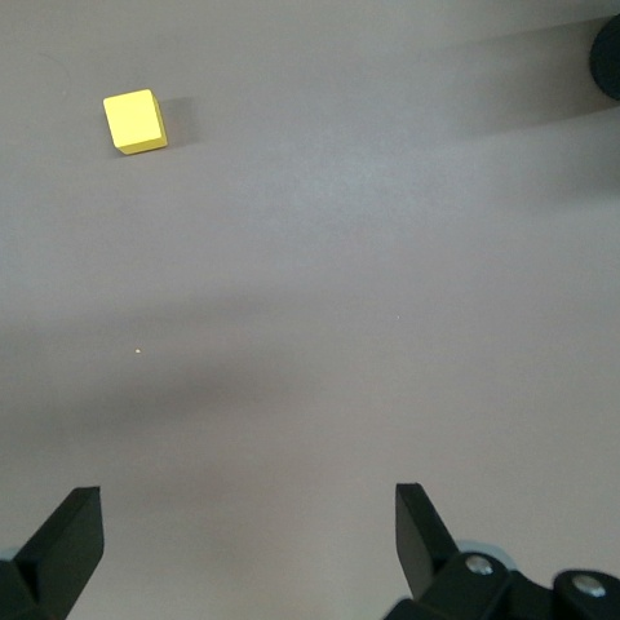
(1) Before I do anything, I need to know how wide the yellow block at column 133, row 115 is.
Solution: 5.3 centimeters
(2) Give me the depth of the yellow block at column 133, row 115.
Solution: 50.2 centimeters
